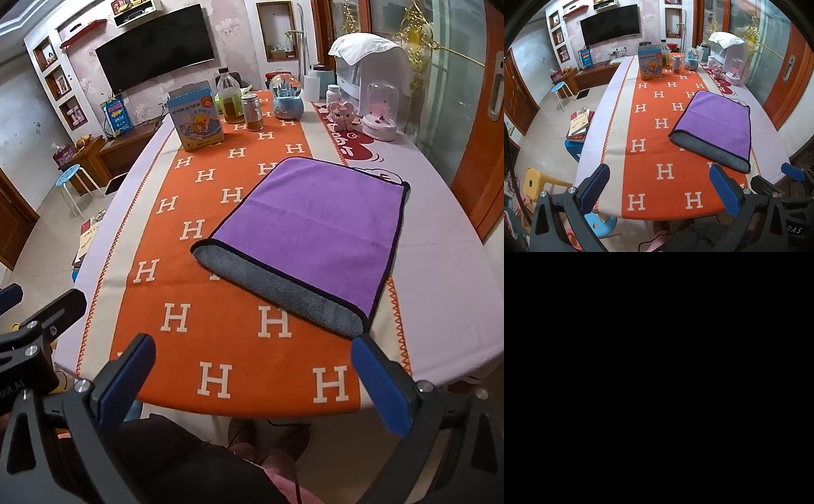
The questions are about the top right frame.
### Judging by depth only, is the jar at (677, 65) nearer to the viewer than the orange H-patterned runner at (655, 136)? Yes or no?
no

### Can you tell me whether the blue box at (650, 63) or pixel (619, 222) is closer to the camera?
the blue box at (650, 63)

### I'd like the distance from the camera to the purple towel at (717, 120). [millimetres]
418 mm

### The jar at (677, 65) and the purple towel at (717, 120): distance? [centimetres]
40.3 cm

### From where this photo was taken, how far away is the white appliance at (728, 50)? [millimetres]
527 mm

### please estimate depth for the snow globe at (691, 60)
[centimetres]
63.5 cm

